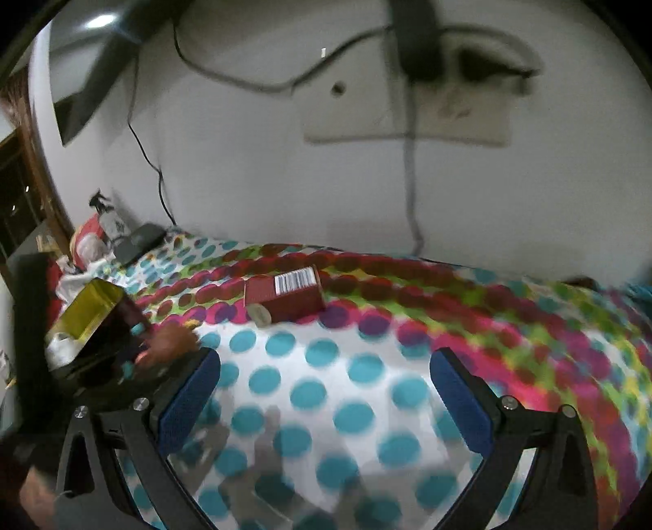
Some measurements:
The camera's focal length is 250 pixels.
Query: Would tapping the doll from the left move it closer to the middle of the image?
Result: yes
Query: Suppose the lens faces south horizontally: is the doll more to the west or east of the image centre?
Result: east
